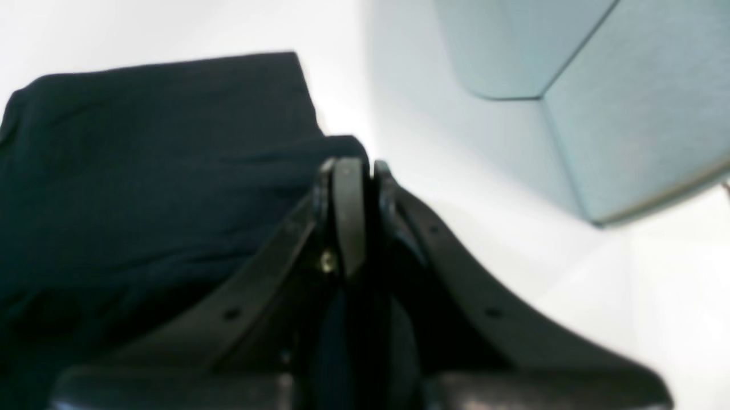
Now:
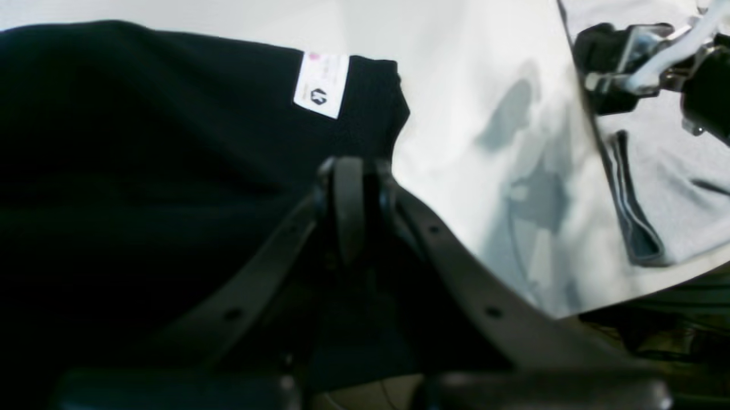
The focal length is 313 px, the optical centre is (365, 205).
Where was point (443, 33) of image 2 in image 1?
out of view
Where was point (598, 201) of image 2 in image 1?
out of view
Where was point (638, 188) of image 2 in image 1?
out of view
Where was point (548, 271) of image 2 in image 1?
out of view
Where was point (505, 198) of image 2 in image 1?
out of view
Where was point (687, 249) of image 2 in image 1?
out of view
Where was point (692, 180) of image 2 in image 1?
out of view
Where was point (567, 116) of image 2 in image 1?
out of view
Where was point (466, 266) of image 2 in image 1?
on the gripper
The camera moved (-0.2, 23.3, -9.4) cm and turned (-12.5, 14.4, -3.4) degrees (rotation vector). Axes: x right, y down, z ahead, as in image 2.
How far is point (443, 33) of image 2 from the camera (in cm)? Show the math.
Same point in image 1: out of view, so can't triangulate
Depth by eye ≈ 28.6 cm
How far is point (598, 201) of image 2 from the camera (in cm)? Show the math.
Same point in image 1: out of view, so can't triangulate
Depth by eye ≈ 31.1 cm
